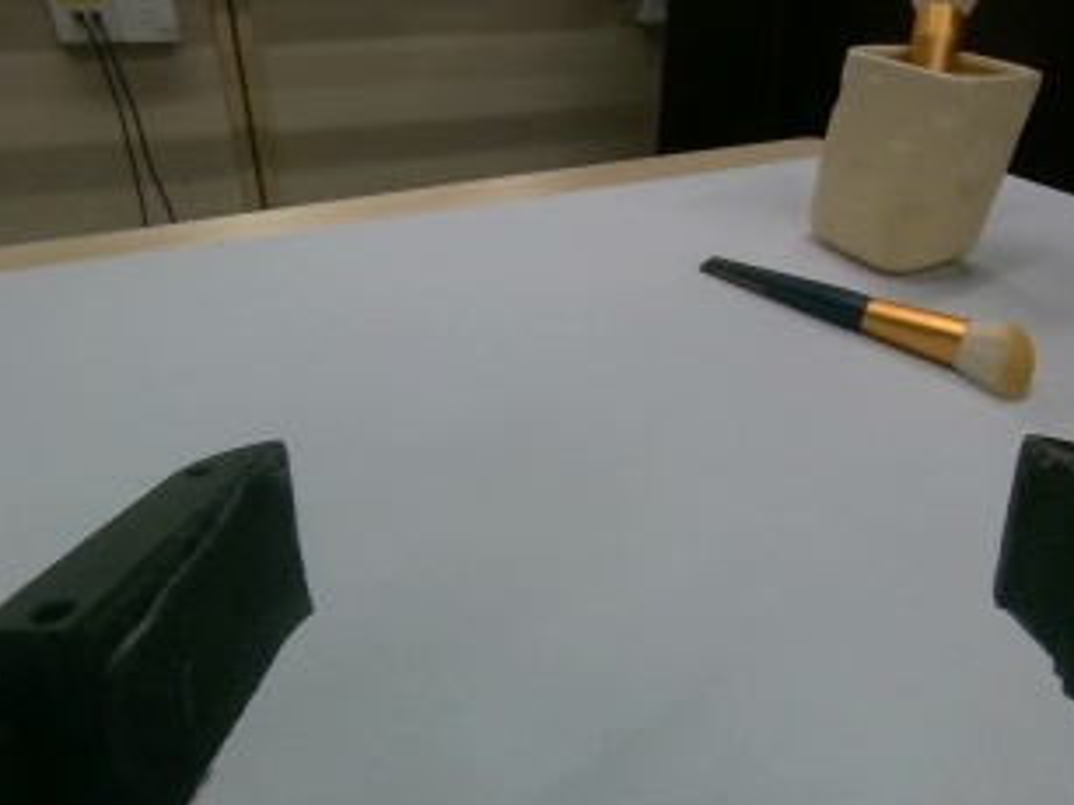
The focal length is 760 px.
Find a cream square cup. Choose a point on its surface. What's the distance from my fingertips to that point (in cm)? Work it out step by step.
Where the fingertips would meet: pixel (644, 464), depth ≈ 11.2 cm
Cream square cup: pixel (921, 155), depth ≈ 39.0 cm
Ahead = object depth - fingertip depth = 39.0 - 11.2 = 27.8 cm
Right of the fingertips ≈ 17.0 cm
Down from the fingertips ≈ -14.3 cm
Total distance = √(ahead² + right² + down²) = √(27.8² + 17.0² + (-14.3)²) = 35.6 cm
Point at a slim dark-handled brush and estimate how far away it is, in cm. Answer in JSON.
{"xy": [883, 320], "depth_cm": 35.9}
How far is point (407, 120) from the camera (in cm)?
151.3
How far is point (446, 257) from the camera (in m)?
0.411
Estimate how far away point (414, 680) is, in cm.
19.6
